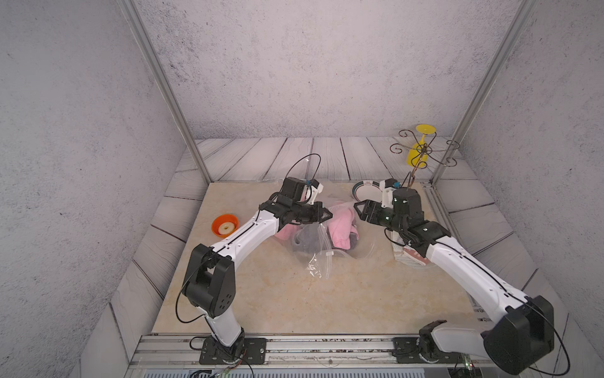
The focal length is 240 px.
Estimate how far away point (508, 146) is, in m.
0.807
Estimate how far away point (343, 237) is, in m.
0.871
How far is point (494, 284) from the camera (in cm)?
44.7
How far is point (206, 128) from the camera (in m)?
1.039
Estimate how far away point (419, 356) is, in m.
0.729
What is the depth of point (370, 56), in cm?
83.2
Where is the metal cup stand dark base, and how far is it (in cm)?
(424, 150), 90.3 cm
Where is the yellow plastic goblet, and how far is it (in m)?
(418, 156), 0.899 m
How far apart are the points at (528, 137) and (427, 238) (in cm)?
52.6
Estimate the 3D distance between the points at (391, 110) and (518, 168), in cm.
48.1
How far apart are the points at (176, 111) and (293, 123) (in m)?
0.474
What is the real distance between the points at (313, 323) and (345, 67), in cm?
90.7
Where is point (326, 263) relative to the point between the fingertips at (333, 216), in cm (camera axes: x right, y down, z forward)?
-2.5, 15.9, -1.4
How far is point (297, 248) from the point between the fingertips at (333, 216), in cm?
18.0
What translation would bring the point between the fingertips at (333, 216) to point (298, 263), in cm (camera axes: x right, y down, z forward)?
-12.2, 16.6, 0.7
